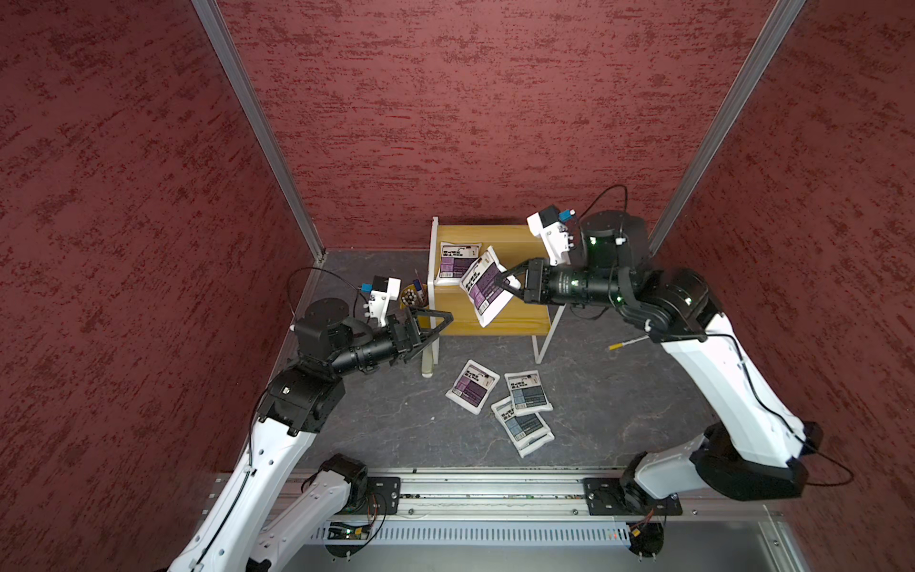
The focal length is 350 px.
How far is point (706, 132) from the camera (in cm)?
93.3
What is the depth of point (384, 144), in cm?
96.2
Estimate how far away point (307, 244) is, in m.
1.21
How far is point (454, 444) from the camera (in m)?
0.83
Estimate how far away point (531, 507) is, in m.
0.74
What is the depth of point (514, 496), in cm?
77.1
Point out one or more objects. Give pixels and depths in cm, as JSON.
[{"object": "beige eraser case", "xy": [427, 355], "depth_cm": 92.8}]
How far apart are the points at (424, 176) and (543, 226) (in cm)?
61.5
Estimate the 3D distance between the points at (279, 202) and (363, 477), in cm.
80.3
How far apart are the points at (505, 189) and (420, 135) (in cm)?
30.3
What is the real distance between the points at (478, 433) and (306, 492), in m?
0.39
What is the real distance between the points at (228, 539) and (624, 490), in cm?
65.1
